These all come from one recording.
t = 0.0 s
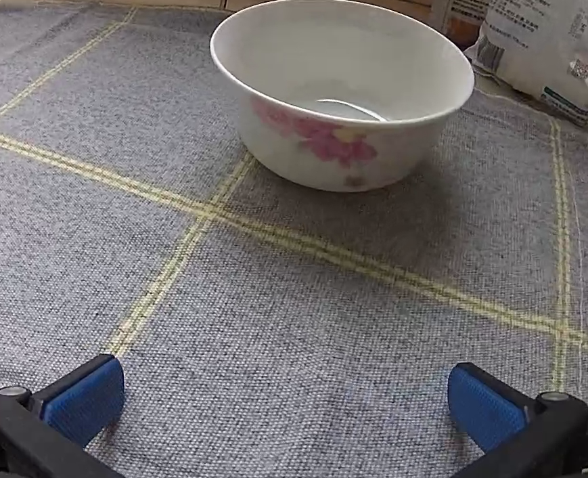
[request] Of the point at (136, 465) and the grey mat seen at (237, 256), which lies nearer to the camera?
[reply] the point at (136, 465)
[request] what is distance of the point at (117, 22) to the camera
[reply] 32.2 cm
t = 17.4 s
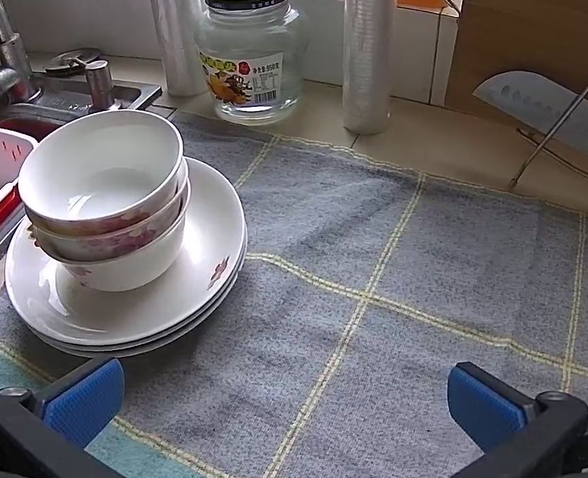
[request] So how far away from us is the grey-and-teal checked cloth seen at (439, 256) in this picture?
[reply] 38.5 cm
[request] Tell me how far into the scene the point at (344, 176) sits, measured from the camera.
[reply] 44.9 cm
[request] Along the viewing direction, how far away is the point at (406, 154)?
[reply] 47.8 cm
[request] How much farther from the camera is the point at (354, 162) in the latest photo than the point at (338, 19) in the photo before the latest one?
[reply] 22.3 cm
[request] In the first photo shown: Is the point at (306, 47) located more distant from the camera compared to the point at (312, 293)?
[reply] yes
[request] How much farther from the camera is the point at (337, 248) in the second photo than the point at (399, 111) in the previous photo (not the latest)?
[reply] 15.6 cm
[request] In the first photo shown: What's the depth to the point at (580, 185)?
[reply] 23.9 cm
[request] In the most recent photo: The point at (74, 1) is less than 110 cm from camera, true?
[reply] yes
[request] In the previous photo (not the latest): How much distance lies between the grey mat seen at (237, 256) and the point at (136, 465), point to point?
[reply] 8.7 cm
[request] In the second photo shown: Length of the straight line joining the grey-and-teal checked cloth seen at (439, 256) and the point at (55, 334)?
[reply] 28.7 cm
